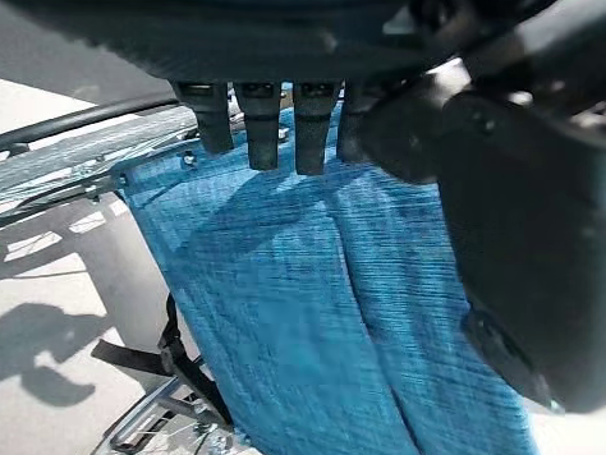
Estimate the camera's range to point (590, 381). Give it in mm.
74 millimeters

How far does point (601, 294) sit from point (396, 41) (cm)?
5.2 centimeters

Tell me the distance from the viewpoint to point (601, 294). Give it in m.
0.062 meters

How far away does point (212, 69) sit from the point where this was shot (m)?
0.076 meters

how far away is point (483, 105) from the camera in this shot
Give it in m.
0.064 meters

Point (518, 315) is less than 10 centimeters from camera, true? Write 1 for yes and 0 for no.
1

